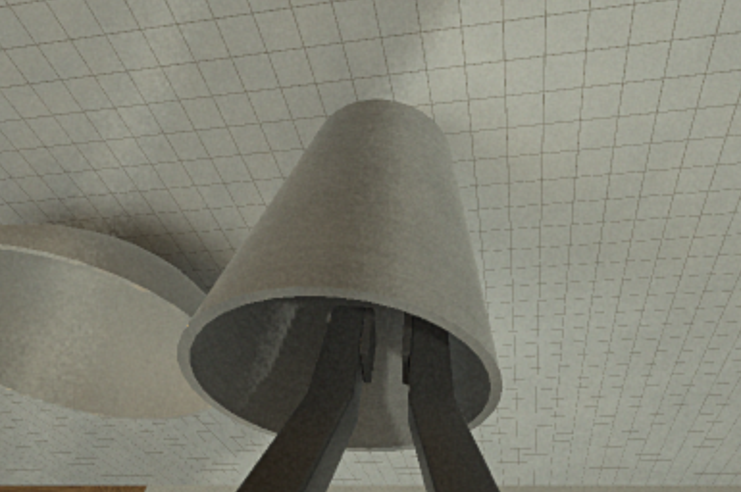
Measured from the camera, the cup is 4 inches away.
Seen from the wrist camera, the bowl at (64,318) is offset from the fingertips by 8 inches left.
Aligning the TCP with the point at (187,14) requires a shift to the left.
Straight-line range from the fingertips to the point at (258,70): 4 inches.
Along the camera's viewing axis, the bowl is 11 inches out.
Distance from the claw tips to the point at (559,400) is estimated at 10 inches.
